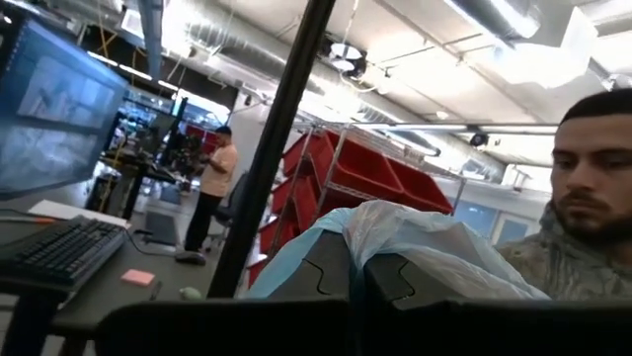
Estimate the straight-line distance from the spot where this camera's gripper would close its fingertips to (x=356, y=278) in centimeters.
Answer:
3.0

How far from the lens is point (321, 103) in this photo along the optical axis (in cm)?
437.6

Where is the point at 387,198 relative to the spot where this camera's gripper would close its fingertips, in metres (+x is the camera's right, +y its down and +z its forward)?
(0.453, 0.097, 2.038)

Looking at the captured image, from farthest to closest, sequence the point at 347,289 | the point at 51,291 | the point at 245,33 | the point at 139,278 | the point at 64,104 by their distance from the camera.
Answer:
the point at 245,33, the point at 139,278, the point at 64,104, the point at 51,291, the point at 347,289

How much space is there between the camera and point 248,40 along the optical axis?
150.20 inches

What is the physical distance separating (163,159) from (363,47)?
2.534 m

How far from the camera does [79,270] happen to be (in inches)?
29.44

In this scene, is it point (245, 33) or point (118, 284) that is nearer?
point (118, 284)

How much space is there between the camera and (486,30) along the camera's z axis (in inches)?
79.40

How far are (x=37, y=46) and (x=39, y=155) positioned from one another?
0.301m

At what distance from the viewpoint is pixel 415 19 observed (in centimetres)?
293.2

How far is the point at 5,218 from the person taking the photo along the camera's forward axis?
90.8 cm

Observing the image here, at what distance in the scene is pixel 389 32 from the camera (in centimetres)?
323.9

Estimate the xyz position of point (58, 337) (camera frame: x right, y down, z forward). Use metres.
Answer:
(-0.607, 0.366, 0.739)

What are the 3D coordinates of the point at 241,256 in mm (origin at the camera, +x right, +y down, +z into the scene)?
(-127, 125, 527)

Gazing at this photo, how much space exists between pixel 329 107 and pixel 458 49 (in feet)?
5.861

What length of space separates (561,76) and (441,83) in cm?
169.0

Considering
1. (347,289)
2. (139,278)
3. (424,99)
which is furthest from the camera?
(424,99)

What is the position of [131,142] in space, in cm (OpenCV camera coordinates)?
(-183.9, -37.4, 312.6)

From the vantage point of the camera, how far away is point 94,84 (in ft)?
3.218

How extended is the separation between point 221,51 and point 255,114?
108.4 centimetres

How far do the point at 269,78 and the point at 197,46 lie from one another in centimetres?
95.1

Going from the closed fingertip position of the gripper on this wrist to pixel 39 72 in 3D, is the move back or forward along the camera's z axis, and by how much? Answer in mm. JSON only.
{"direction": "forward", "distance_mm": 601}

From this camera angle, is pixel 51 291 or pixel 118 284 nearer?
pixel 51 291

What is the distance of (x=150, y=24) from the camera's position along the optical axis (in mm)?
3102

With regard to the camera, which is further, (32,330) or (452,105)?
(452,105)

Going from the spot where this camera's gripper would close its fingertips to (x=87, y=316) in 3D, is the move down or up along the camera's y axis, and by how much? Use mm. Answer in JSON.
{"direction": "down", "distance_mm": 309}
